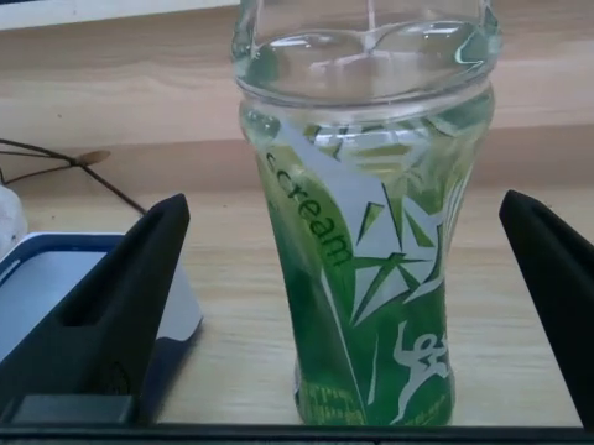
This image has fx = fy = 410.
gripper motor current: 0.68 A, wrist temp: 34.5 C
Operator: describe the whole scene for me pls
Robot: A clear, green-printed container stands on a light wood surface between two dark gripper fingers. To the left there's a white object with a dark blue edge, partly hidden by a finger, and a thin dark cable runs behind it. A dark bar from the gripper crosses the bottom of the view.
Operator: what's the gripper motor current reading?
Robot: The gripper motor current is 0.68 A.
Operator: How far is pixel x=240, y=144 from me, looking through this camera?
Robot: 0.517 metres.
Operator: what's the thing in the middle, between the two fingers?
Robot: clear container with a green printed design
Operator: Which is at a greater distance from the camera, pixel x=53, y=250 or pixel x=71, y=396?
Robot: Pixel x=53, y=250.
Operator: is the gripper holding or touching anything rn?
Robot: No, the fingers are open and don't appear to be touching anything.
